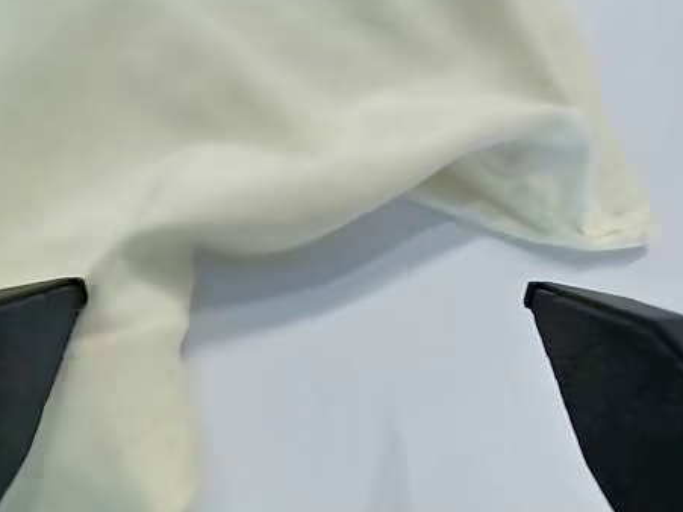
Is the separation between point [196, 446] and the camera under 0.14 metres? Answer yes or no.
Yes
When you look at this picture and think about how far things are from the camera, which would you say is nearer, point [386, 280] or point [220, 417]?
Point [220, 417]
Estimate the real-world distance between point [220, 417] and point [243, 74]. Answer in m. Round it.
0.09 metres
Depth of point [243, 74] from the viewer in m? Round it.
0.13 metres
